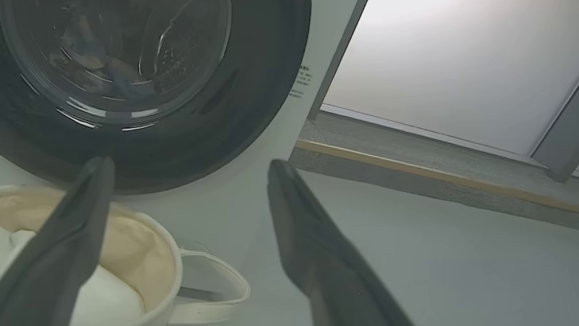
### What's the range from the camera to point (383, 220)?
Depth: 1.36 meters.

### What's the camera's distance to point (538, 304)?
Estimated at 1.27 meters.

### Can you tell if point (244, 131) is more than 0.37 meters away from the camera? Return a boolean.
true

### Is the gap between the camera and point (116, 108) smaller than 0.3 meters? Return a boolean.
false

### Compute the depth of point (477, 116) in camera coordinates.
I'd say 2.02 meters.

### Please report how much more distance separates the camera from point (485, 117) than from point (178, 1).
I'd say 1.54 meters.

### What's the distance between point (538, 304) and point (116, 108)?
My estimate is 1.27 meters.

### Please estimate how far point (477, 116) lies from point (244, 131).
They're about 1.75 meters apart.

